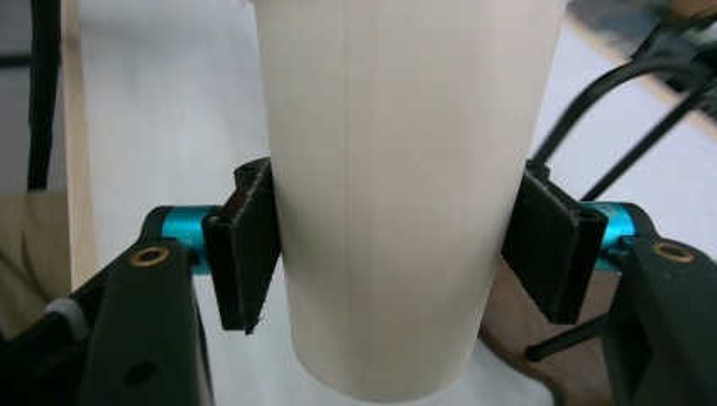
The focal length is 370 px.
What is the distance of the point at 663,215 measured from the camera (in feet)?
0.91

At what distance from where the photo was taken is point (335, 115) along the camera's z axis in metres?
0.07

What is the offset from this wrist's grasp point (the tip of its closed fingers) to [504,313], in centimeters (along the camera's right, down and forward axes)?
(7.1, 5.4, 8.7)

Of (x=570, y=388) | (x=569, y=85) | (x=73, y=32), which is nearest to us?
(x=570, y=388)

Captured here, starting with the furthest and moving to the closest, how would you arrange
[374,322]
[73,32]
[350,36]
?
[73,32] → [374,322] → [350,36]

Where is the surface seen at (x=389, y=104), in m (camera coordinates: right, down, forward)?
(0.006, -0.017, 0.065)

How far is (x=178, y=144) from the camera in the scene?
0.25 metres

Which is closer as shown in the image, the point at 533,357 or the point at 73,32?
the point at 533,357

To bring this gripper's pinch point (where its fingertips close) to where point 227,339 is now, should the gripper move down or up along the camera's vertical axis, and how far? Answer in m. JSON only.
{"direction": "down", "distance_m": 0.061}

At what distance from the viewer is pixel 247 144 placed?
259 millimetres

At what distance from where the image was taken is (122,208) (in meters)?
0.22

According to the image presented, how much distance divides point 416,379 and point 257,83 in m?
0.27

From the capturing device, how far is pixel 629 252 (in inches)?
2.70

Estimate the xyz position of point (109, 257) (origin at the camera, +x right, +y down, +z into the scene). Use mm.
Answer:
(-135, 30, 197)

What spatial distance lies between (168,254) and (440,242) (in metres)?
0.05

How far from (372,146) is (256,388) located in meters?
0.15

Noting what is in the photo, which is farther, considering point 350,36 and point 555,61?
point 555,61

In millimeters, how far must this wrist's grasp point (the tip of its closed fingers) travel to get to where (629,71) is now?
109

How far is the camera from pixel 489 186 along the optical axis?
0.08 meters

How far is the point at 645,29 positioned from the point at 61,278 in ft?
9.07

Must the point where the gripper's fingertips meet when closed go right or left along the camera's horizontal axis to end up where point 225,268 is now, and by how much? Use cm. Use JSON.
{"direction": "left", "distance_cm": 3.5}

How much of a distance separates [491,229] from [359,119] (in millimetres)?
40

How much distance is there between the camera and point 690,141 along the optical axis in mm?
340

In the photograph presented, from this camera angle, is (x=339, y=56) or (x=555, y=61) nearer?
(x=339, y=56)

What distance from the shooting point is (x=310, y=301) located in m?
0.09

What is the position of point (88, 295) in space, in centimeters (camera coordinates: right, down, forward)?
(-5.0, 1.7, 6.8)

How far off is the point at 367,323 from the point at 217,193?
0.17 meters
